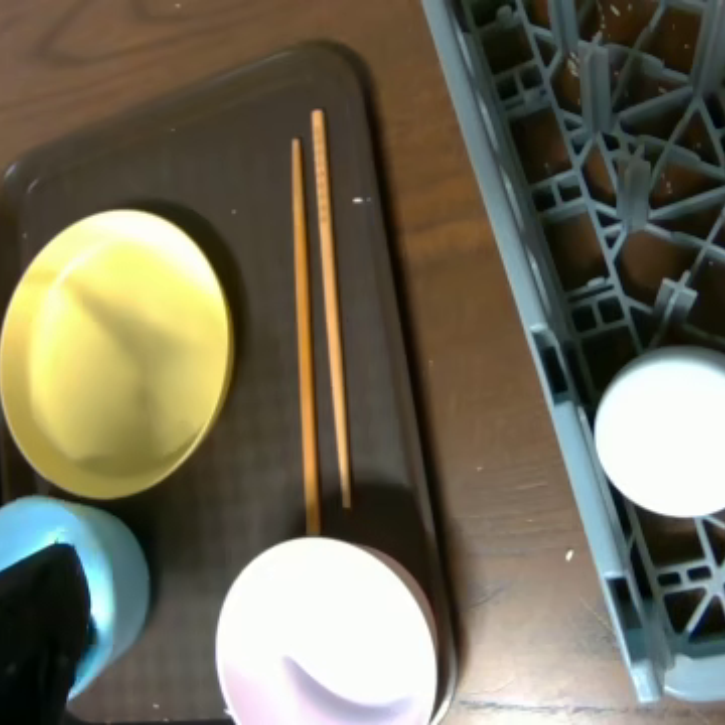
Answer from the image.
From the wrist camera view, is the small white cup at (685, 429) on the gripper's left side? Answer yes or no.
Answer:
no
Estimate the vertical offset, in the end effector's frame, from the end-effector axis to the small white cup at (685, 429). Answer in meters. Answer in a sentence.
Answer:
Go 0.044 m down.
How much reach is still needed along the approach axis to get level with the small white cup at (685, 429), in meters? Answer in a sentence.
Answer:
That'd be 0.123 m.
